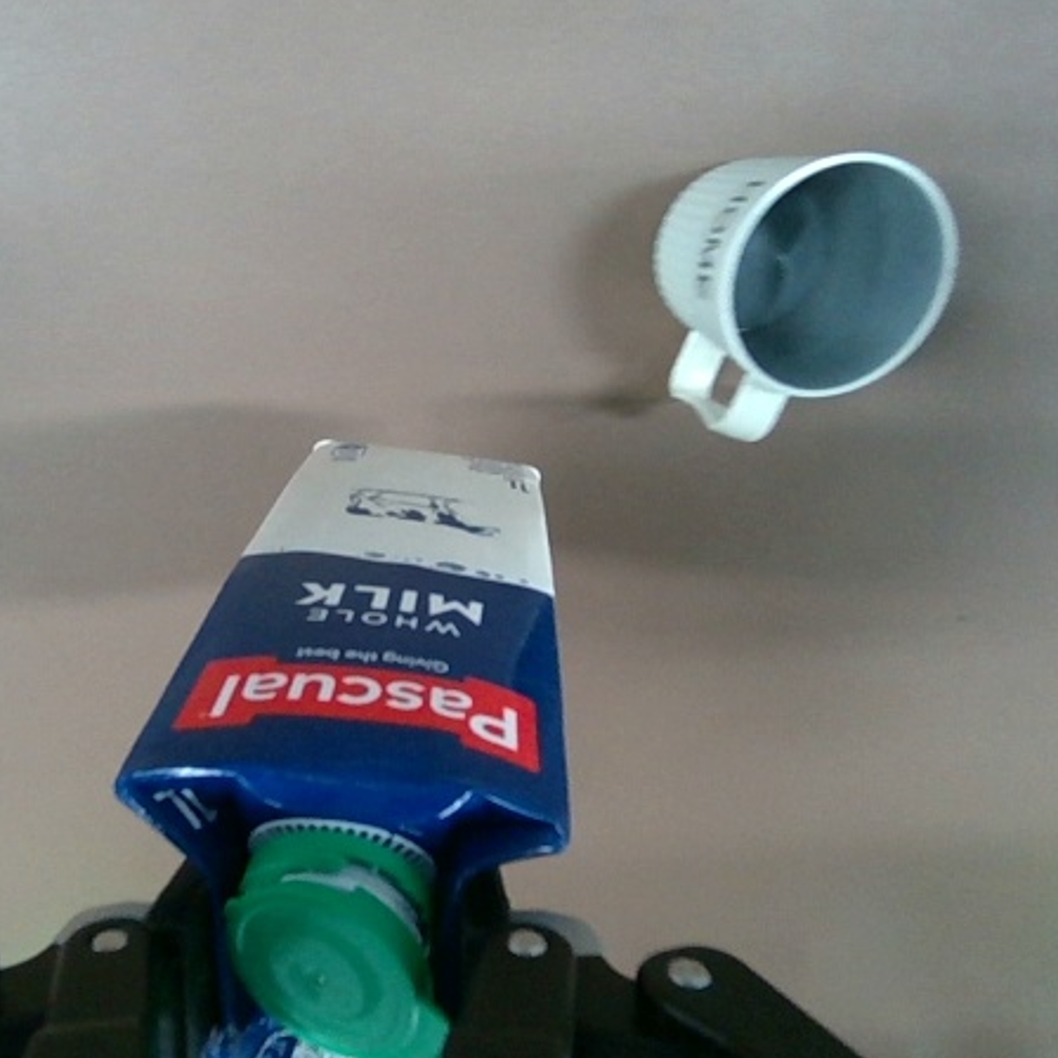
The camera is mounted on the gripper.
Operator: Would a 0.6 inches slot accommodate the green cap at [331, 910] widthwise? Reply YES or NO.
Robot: NO.
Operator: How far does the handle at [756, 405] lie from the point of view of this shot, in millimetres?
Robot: Close to 359 millimetres.
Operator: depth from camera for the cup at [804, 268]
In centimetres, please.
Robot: 38.9 centimetres, roughly.
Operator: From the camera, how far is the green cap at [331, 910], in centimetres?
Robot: Maybe 12.1 centimetres.
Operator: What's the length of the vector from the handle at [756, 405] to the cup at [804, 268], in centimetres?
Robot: ~7.8 centimetres
